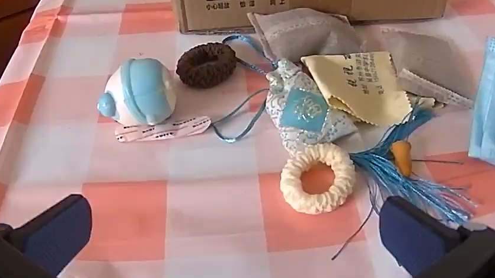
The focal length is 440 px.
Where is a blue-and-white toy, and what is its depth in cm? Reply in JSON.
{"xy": [140, 92], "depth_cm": 28.0}
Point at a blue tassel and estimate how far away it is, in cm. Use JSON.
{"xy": [414, 184], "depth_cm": 25.4}
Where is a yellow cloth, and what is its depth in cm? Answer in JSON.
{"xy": [363, 88], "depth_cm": 32.1}
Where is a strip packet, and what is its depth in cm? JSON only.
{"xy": [163, 130], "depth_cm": 30.3}
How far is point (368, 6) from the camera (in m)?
0.377
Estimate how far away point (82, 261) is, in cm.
22.6
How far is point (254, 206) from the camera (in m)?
0.253
